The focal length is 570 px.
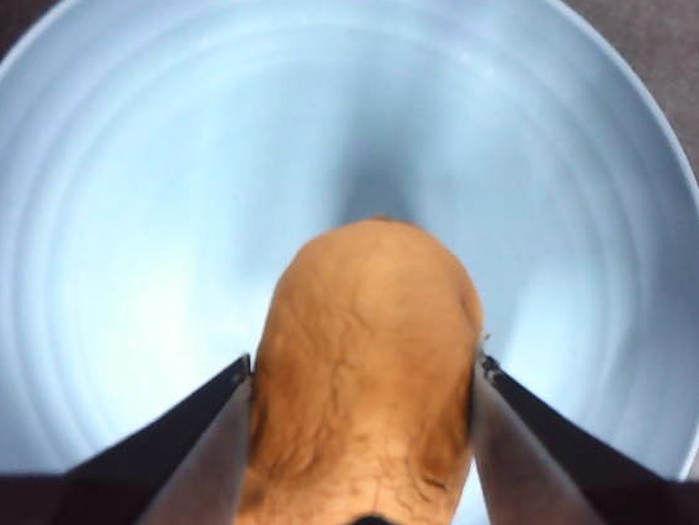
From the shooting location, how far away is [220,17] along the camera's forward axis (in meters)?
0.143

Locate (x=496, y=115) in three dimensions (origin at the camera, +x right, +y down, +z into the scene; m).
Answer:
(0.038, -0.039, 0.149)

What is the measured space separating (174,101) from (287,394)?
0.285ft

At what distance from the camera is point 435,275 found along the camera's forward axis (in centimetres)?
11.8

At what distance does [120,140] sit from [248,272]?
49 millimetres

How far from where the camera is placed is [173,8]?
140mm

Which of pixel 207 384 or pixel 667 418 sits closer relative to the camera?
pixel 207 384

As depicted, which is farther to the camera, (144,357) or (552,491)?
(144,357)

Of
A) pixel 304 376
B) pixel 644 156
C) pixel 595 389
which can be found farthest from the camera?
pixel 595 389

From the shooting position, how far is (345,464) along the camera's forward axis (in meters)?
0.103

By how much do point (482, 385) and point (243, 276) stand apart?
78 mm

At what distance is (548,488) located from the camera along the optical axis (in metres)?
0.088

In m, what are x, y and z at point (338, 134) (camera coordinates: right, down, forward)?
(-0.003, -0.035, 0.155)

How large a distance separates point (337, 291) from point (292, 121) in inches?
2.47

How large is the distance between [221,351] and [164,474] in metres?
0.087

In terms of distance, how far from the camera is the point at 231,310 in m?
0.166

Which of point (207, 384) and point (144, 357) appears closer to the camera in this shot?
point (207, 384)

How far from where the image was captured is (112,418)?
171 millimetres

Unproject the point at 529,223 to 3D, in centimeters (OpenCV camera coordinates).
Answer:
(4.9, -1.1, 15.6)

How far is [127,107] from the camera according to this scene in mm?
152

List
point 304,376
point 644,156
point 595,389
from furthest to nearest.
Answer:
point 595,389, point 644,156, point 304,376

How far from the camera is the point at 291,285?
4.66 inches
